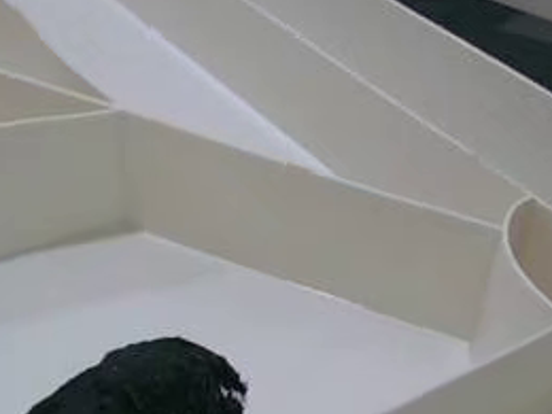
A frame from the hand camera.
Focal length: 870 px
what is distance of pixel (353, 355) to the camera
Answer in a sentence.
Answer:
I'd say 224 mm.
What distance separates pixel (463, 153) from the camera? Tell me briefly.
Answer:
Around 257 mm.
Has pixel (211, 179) got more than 450 mm of space between it and the camera? True or false?
Answer:
False
quick q: pixel (378, 168) farther from cam than pixel (134, 285)? True or false?
Answer:
True
the depth at pixel (385, 20)? Answer in a sentence.
Answer:
It's about 309 mm away.
Estimate the distance from the camera to pixel (495, 300). Answer in a sentence.
Answer:
The depth is 217 mm.
Tell me how far it is between pixel (353, 355) and pixel (378, 168). Tell me briefly.
Answer:
roughly 80 mm
